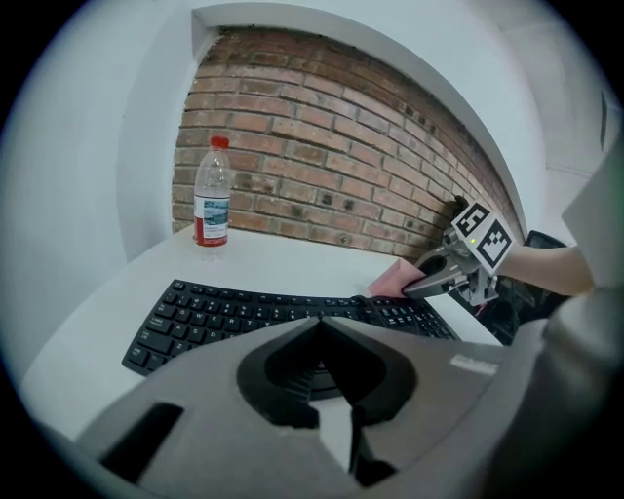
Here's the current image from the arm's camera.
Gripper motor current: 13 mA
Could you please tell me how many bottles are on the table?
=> There is one bottle on the table.
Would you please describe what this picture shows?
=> A wide-angle view shows a white table against a brick wall, with a black keyboard, a clear bottle with a red cap, and a hand-held gripper with black-and-white markers reaching in from the right to a pink object.
For my depth test, please say which of the keyboard at (224, 317) and pixel (404, 368) is the farther object. Reply in plain English.
=> As for the keyboard at (224, 317) and pixel (404, 368), the farther away is the keyboard at (224, 317).
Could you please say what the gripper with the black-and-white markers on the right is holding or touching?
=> A pink object
how far apart the keyboard at (224, 317) and pixel (291, 241)
Reply in plain English.
=> Straight-line distance, the keyboard at (224, 317) to pixel (291, 241): 33.5 centimetres.
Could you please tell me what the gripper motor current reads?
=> The gripper motor current reads 13 mA.
Determine whether pixel (291, 241) is located at a distance greater than 77 centimetres from the camera. Write 1 for yes and 0 for no.
=> 0
